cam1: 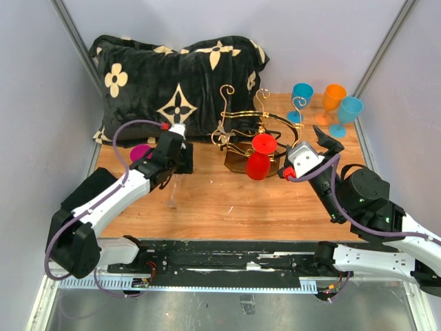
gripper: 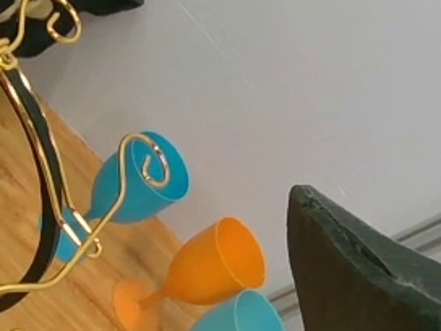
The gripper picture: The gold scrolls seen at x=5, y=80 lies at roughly 345 millimetres from the camera.
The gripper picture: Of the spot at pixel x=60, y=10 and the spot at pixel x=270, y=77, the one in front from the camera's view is the spot at pixel x=60, y=10.
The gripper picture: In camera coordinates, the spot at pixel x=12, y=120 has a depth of 754 millimetres.
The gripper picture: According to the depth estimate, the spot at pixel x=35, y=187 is 733 millimetres from the camera.
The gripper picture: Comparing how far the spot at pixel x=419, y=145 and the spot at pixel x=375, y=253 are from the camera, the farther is the spot at pixel x=419, y=145.
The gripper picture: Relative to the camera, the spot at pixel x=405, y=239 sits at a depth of 819 millimetres.
